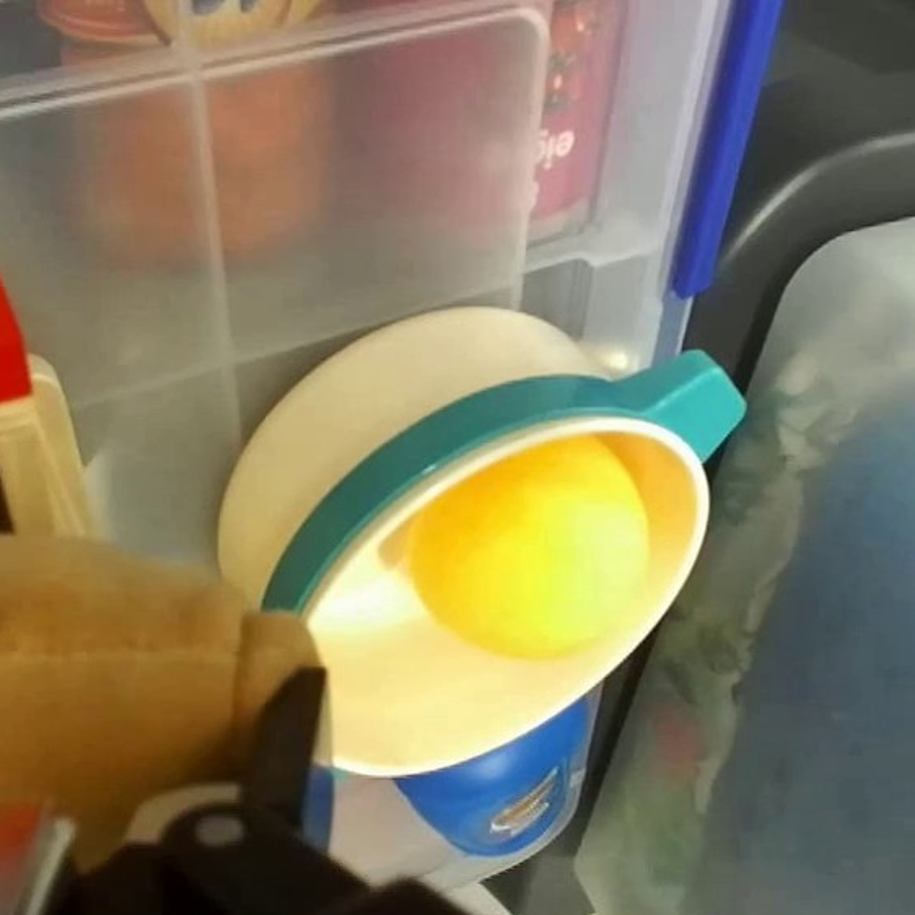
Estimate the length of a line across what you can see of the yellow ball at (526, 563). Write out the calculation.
True span ≈ 6.7 cm
Edges: (429, 612), (644, 504)
Apparent span = sqrt((644 - 429)^2 + (612 - 504)^2) = 241 px
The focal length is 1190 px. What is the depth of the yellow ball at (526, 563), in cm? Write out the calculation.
Distance from the camera = focal length * true span / apparent span = 1190 * 6.7 / 241 = 33.1 cm
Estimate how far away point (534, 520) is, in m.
0.32
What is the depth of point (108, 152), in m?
0.24
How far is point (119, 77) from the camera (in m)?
0.23
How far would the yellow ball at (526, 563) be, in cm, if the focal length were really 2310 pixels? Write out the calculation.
Distance from the camera = focal length * true span / apparent span = 2310 * 6.7 / 241 = 64.2 cm
